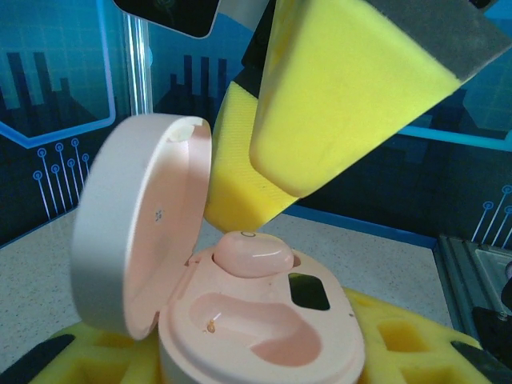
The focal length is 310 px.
Input: Whats the length of the seated earbud
Answer in inches.
Output: 0.8 inches
Input: What's the as-the-crow-flies distance from the pink charging case at (285, 327) to the seated earbud at (246, 255) in inches?
Output: 0.8 inches
